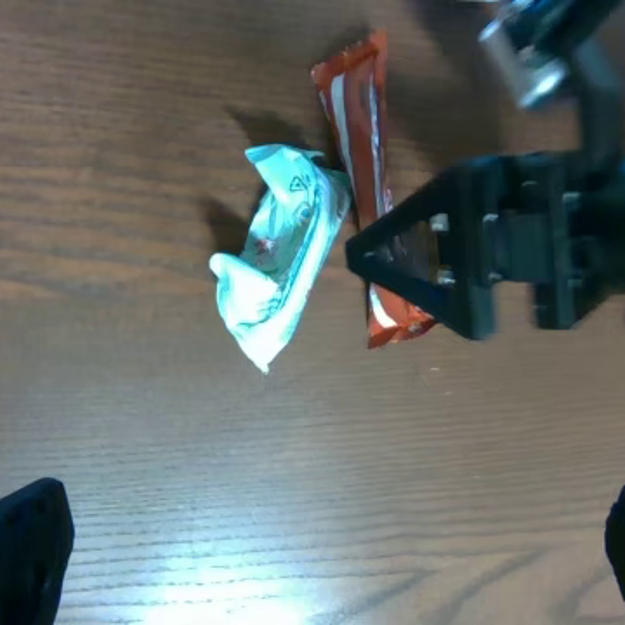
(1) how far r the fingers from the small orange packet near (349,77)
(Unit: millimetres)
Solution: 277 mm.
